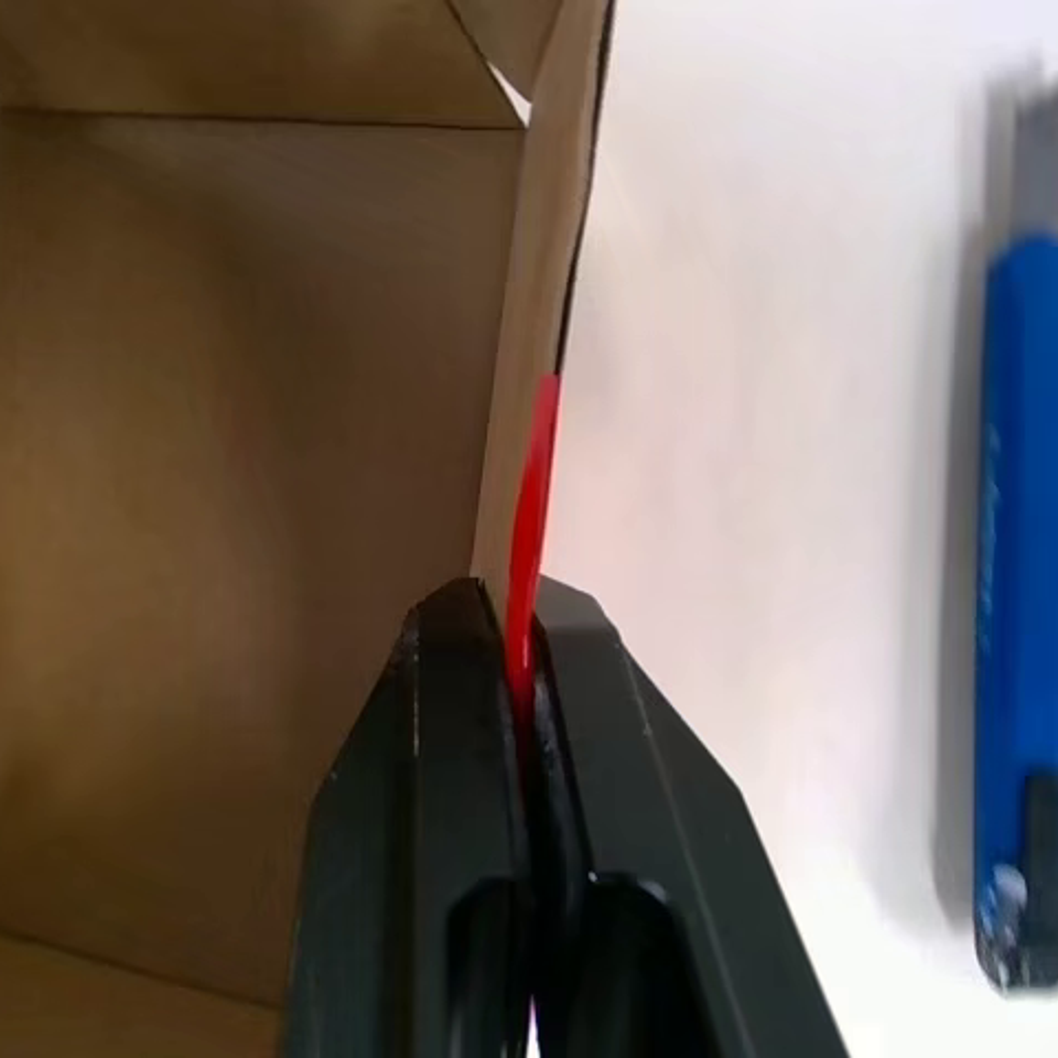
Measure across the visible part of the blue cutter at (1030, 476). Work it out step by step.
Physical size ≈ 14.9 cm
Edge pixels: (1021, 993), (1037, 96)
Size in the image = √((1037 - 1021)² + (993 - 96)²) = 897 px
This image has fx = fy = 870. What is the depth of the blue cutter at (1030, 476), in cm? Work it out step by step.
Depth = focal length · physical size / size in the image = 870 · 14.9 / 897 = 14.5 cm
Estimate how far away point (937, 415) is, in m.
0.152
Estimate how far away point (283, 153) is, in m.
0.149
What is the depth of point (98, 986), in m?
0.151
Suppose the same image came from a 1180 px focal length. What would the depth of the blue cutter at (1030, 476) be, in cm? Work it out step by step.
Depth = focal length · physical size / size in the image = 1180 · 14.9 / 897 = 19.6 cm
